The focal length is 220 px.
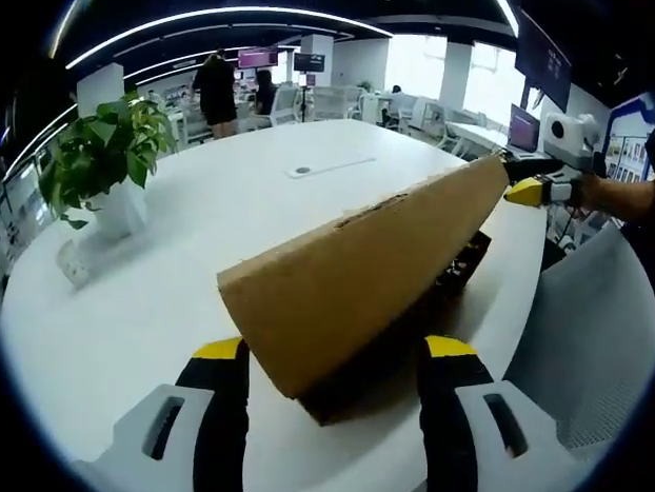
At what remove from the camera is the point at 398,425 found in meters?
0.163

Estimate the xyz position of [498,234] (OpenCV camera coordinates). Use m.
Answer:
(0.390, -0.024, 0.399)

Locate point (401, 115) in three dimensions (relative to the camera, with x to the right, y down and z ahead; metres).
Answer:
(1.588, -2.818, 4.031)

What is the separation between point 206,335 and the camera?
0.751 feet

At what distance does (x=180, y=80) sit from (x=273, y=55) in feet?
12.425

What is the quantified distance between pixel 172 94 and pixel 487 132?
22.887ft

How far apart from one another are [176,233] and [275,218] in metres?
0.207

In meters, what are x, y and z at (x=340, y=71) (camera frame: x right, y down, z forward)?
(0.347, -5.167, 5.108)

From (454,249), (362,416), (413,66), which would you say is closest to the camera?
(454,249)

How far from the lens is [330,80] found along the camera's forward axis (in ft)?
17.757

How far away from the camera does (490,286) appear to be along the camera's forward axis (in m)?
0.293

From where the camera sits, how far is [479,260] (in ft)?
0.755

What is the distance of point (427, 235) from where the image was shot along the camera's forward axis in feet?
0.401

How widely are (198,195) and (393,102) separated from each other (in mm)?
4888

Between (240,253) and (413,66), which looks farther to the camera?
(413,66)

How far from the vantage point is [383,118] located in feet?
13.849

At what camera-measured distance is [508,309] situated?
0.257 metres

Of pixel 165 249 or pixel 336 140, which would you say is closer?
pixel 165 249

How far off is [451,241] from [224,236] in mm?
351

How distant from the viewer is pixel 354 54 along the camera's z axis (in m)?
4.551

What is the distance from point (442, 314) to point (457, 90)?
5.369 metres

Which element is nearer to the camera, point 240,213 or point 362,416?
point 362,416

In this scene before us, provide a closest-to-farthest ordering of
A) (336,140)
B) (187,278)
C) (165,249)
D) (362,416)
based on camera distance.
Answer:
(362,416) → (187,278) → (165,249) → (336,140)
